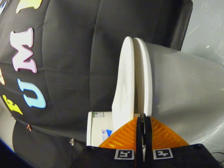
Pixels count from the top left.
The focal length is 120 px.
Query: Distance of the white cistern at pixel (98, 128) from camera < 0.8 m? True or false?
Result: True.
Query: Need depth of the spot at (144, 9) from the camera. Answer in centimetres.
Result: Estimated at 53.4 cm.
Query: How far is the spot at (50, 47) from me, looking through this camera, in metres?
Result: Close to 0.673 m.
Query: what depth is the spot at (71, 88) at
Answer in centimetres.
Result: Depth: 83.8 cm.
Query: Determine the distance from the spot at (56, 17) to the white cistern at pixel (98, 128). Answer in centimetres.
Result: Looks like 77.2 cm.
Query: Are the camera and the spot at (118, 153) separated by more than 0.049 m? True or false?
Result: True.
